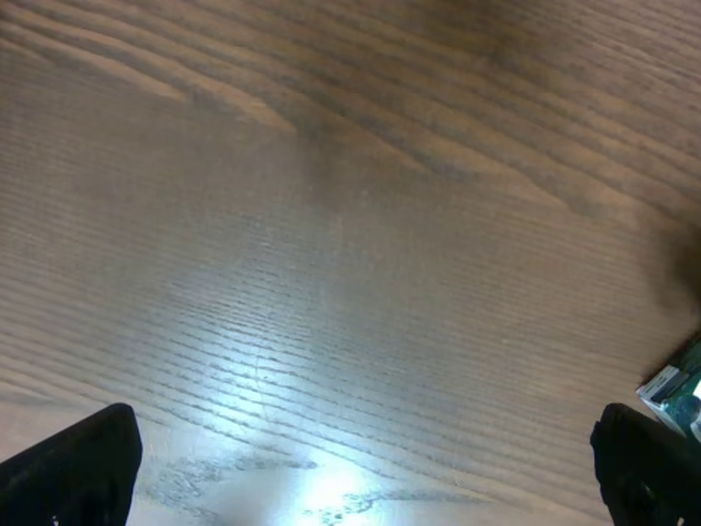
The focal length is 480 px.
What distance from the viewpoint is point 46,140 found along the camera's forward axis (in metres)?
0.254

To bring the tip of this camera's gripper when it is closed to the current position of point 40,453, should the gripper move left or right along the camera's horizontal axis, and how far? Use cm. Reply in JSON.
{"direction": "left", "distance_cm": 5.0}

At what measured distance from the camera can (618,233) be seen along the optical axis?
0.274 m

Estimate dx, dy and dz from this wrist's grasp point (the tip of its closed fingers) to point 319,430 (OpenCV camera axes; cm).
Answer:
(-2.0, 6.4, 18.2)

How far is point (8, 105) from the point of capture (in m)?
0.252

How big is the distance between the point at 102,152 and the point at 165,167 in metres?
0.034

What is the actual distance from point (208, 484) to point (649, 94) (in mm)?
341

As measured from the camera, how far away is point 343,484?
281 mm

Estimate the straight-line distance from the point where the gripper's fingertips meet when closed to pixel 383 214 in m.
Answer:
0.183

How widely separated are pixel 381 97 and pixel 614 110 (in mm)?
134

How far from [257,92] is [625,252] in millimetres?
230

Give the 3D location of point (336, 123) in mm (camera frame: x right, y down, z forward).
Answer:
(-7, -76, 260)

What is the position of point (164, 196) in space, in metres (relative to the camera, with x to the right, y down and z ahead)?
(-0.101, -0.036, 0.260)

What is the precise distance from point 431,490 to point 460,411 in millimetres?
52

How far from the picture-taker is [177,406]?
0.271 m

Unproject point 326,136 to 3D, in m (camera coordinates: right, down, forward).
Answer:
(-0.013, -0.069, 0.261)

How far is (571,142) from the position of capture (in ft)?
0.878

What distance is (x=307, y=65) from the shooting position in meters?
0.257

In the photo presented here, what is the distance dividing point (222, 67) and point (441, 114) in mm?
121

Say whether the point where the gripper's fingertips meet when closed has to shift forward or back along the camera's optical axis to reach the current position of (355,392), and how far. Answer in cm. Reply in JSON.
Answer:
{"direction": "forward", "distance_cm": 18.1}

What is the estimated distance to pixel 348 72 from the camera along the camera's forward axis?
258 millimetres

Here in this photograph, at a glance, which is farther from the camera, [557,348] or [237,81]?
[557,348]

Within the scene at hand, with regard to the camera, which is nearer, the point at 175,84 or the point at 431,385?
the point at 175,84

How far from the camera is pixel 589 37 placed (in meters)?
0.262

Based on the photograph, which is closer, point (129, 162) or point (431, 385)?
point (129, 162)
